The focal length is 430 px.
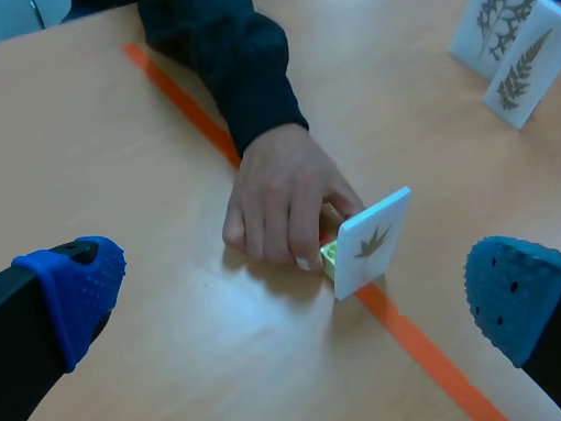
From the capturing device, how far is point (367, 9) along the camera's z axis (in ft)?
1.96

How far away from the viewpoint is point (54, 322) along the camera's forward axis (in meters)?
0.08

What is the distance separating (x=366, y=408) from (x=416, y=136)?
0.28 m

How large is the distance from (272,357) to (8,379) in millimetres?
239

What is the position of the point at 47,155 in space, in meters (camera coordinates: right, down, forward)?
(-0.221, -0.052, 0.402)

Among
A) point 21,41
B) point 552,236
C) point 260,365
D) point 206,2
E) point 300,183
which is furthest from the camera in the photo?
point 21,41

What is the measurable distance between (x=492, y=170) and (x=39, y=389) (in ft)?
1.41

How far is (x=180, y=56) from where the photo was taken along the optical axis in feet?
1.58

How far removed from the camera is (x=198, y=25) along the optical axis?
40.8cm

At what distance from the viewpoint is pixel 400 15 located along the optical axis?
590 millimetres

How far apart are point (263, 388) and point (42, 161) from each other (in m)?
0.29

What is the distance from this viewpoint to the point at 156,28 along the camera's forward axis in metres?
0.45

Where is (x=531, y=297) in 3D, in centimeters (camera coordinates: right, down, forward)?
(5.1, 1.8, 8.9)

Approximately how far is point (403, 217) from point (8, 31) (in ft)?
3.60

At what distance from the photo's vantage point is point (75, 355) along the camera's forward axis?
9.0cm

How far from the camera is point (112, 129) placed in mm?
428

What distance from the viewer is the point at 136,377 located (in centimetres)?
28.1

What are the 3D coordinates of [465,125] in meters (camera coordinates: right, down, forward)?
(0.192, -0.088, 0.463)

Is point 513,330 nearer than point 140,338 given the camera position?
Yes

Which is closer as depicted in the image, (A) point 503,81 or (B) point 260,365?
(B) point 260,365

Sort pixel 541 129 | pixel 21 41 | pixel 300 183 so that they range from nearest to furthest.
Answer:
pixel 300 183, pixel 541 129, pixel 21 41

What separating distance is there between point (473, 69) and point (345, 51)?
0.15m

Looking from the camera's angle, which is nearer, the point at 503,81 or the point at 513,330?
the point at 513,330
